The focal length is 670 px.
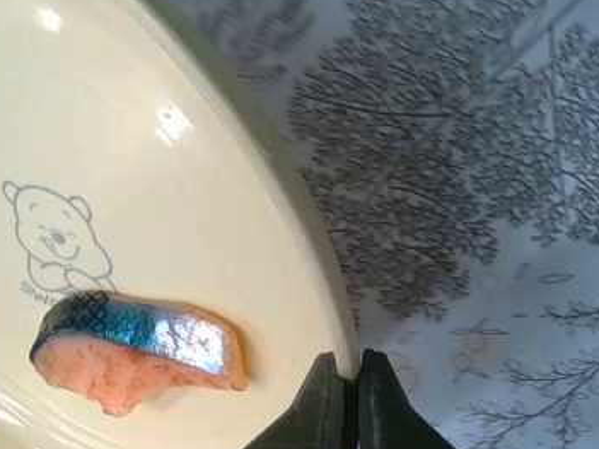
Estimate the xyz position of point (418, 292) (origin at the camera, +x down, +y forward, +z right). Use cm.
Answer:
(2.1, 20.6, 3.7)

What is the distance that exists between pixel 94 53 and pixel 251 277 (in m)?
0.056

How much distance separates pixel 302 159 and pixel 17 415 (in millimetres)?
128

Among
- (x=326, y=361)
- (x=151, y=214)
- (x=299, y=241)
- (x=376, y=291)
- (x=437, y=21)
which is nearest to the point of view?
(x=299, y=241)

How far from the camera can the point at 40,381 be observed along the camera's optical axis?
0.219 meters

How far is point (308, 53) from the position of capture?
204 mm

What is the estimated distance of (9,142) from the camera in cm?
17.1

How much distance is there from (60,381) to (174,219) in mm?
79

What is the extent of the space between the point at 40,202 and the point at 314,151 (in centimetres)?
8.0

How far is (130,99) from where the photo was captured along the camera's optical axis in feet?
0.475

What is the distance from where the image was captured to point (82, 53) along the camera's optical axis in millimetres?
143

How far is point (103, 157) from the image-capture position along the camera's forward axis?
0.159m

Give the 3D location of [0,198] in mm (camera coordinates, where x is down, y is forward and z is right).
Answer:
(-6, 184, -78)

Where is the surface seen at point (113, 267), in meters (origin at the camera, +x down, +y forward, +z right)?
(0.011, 0.178, -0.048)

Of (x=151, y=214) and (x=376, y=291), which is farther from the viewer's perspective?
(x=376, y=291)

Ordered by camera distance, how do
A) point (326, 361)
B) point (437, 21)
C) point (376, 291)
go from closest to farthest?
point (326, 361) → point (437, 21) → point (376, 291)

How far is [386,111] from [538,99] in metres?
0.043

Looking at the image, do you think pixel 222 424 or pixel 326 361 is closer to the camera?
pixel 326 361

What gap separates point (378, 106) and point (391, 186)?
0.078ft

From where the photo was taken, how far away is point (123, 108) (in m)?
0.147

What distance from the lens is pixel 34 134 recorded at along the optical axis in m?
0.165

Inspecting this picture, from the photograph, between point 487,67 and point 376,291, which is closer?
point 487,67

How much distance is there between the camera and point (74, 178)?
6.59 inches
